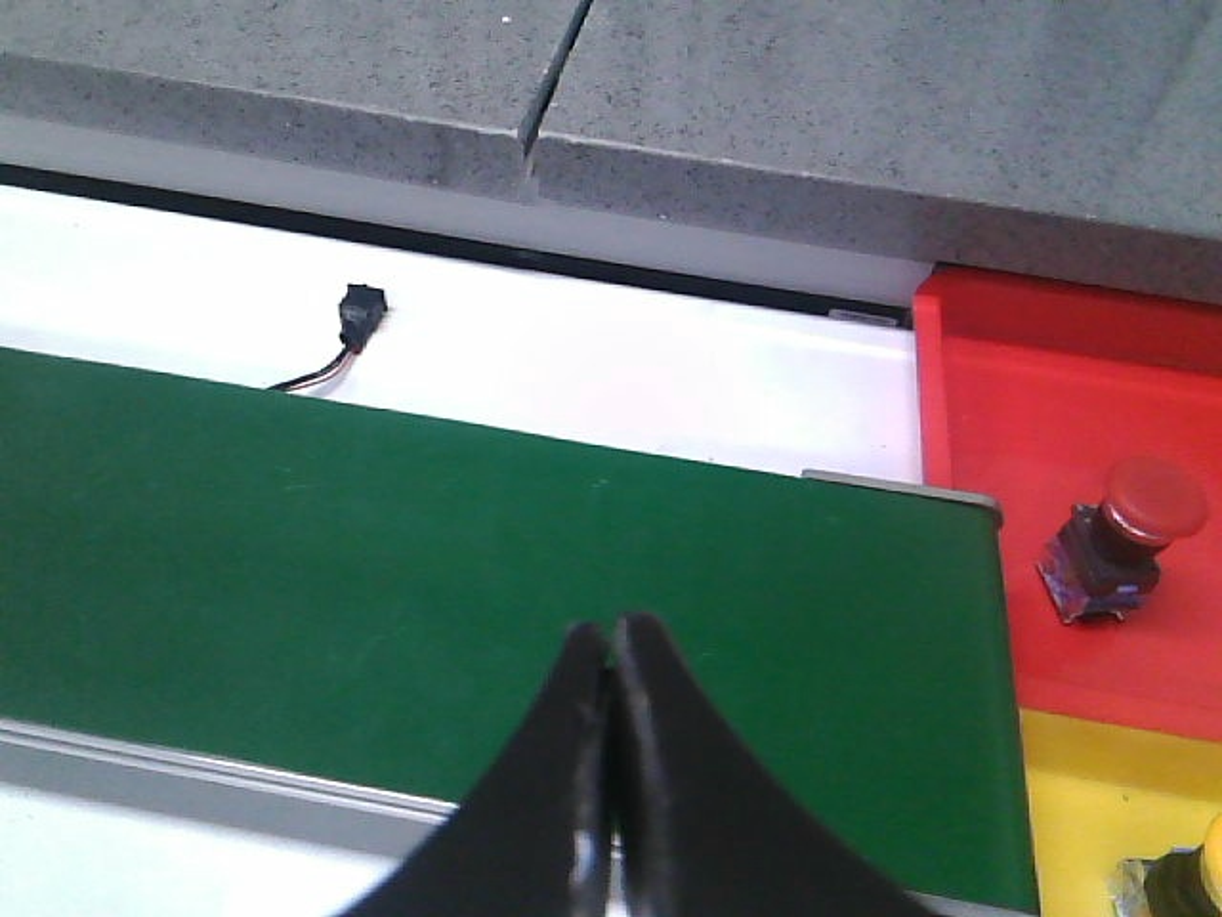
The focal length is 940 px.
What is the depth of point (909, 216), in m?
0.467
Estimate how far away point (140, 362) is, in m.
0.488
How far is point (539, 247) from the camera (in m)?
0.546
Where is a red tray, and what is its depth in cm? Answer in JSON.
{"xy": [1051, 381], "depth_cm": 51.3}
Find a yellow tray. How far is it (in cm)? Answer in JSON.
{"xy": [1117, 791], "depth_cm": 36.8}
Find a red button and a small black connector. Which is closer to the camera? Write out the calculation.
Red button: pixel (1156, 505), depth: about 36.6 cm
Small black connector: pixel (363, 306), depth: about 50.5 cm
Compare the depths: 36.6 < 50.5
Answer: red button
